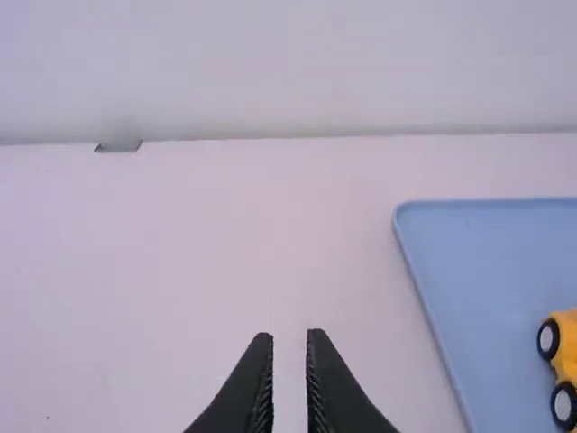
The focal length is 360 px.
- Operator check: the yellow toy vehicle at (557, 331) left or right of TCP?
Options: left | right
- right
- From the fingertips, how far forward (along the gripper axis) is the yellow toy vehicle at (557, 331)?
Options: 20.0 centimeters | 56.2 centimeters | 33.6 centimeters | 12.0 centimeters
- 12.0 centimeters
